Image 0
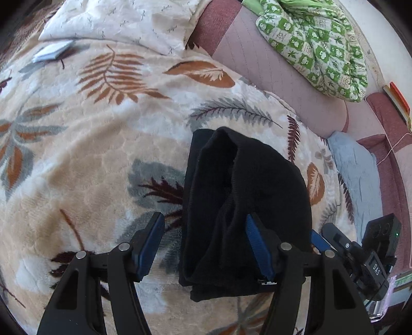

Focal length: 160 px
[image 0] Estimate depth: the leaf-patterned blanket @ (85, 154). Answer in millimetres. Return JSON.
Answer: {"answer_mm": 125}
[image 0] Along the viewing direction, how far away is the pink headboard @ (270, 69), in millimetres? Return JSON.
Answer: {"answer_mm": 362}
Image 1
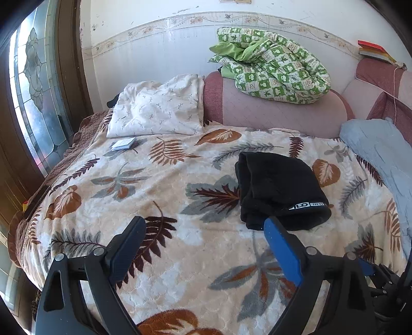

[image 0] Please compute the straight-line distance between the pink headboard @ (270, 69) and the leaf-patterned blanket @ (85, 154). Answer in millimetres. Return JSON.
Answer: {"answer_mm": 485}
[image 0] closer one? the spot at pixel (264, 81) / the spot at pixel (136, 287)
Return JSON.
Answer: {"answer": "spot at pixel (136, 287)"}
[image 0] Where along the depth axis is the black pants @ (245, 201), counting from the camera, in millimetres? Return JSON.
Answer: {"answer_mm": 122}
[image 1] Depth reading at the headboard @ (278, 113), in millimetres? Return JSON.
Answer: {"answer_mm": 572}
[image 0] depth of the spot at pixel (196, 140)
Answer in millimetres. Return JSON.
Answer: {"answer_mm": 185}
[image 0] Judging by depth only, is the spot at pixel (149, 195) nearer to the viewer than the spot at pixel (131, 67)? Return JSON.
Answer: {"answer": true}
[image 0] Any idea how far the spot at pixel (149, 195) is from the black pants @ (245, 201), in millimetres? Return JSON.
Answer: {"answer_mm": 92}
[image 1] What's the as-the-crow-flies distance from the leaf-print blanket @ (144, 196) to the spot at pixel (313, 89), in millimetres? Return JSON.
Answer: {"answer_mm": 616}
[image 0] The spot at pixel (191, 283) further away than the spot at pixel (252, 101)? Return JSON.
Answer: {"answer": false}
